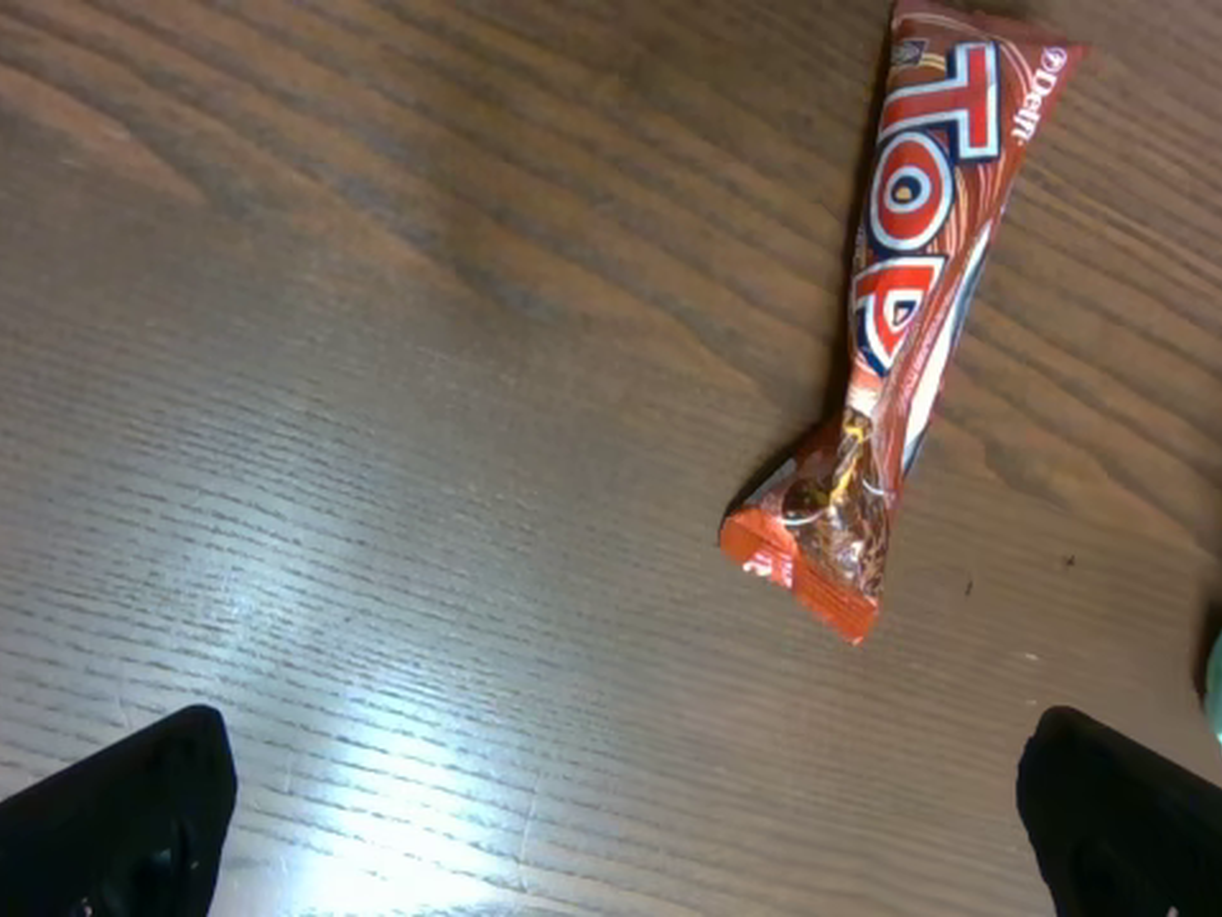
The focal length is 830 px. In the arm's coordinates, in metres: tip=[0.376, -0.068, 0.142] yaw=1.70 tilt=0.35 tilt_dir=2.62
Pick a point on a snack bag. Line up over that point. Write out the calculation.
Snack bag: pixel (978, 67)
Where the gripper would land: (509, 485)
Gap right in the image ≈ 0.121 m
Gap up in the image ≈ 0.114 m
Image right, in the arm's axes = (cos(yaw), sin(yaw)) = (cos(1.70), sin(1.70)) = (-0.129, 0.992)
Image up, in the arm's axes = (-sin(yaw), cos(yaw)) = (-0.992, -0.129)
Move = gap right · image right + gap up · image up = 0.121 · (-0.129, 0.992) + 0.114 · (-0.992, -0.129) = (-0.129, 0.105) m
Goal = tip + move = (0.376, -0.068) + (-0.129, 0.105) = (0.247, 0.037) m
Length of the move = √((-0.129)² + 0.105²) = 0.166 m
Lined up before the move (within 0.02 m)? 0.166 ≥ 0.02, so no
